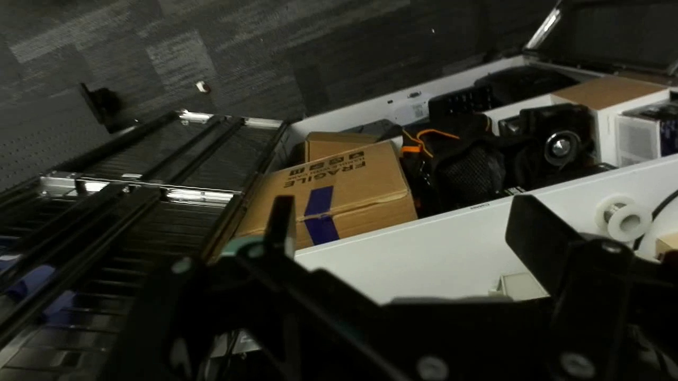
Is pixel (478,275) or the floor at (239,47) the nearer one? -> pixel (478,275)
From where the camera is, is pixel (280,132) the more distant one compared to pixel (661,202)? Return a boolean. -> true
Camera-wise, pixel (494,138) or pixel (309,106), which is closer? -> pixel (494,138)
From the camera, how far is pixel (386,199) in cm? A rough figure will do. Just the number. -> 70
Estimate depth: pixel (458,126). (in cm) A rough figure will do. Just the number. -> 86
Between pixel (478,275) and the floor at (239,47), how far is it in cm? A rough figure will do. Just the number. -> 129
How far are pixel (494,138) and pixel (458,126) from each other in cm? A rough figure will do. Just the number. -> 11
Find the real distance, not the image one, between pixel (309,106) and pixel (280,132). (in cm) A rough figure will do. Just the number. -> 31
